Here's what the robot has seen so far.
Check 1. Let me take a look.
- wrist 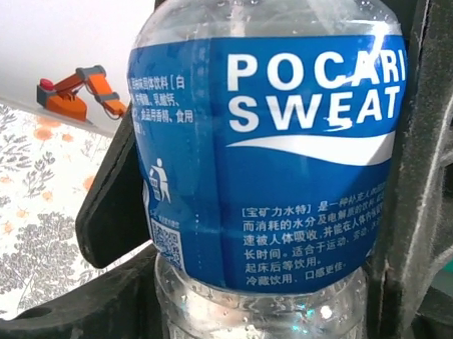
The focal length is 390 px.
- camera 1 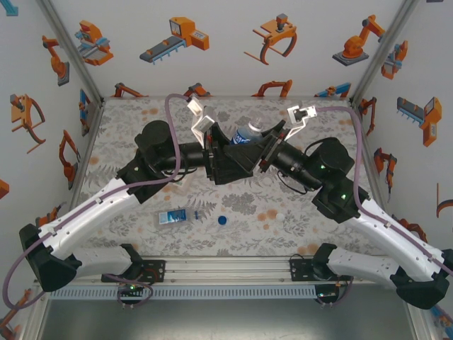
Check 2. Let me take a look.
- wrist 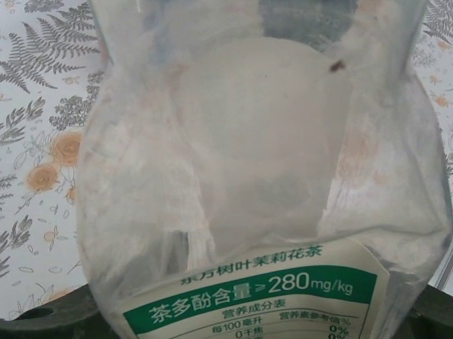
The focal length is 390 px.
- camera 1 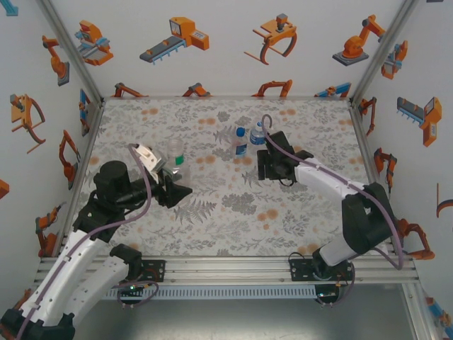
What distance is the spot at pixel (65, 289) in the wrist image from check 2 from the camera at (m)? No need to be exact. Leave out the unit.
0.36
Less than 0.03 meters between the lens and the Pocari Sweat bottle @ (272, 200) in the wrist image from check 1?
No
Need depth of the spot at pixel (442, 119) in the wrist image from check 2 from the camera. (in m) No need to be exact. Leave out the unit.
0.51
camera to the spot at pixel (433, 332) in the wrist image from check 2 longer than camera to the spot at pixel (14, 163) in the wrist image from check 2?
No
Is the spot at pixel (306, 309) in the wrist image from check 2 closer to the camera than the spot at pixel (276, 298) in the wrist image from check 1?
Yes
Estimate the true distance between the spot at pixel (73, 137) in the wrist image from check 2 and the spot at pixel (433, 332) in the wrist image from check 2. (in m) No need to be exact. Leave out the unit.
0.43
